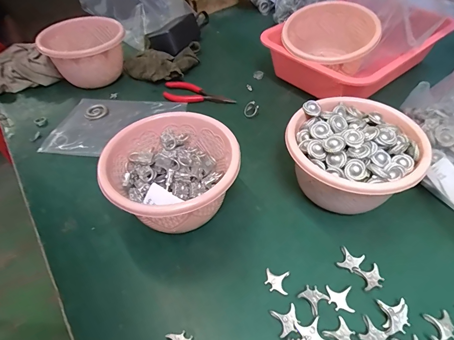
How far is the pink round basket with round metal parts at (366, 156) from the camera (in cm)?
36.3
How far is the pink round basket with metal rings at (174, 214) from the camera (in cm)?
36.0
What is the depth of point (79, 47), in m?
0.528
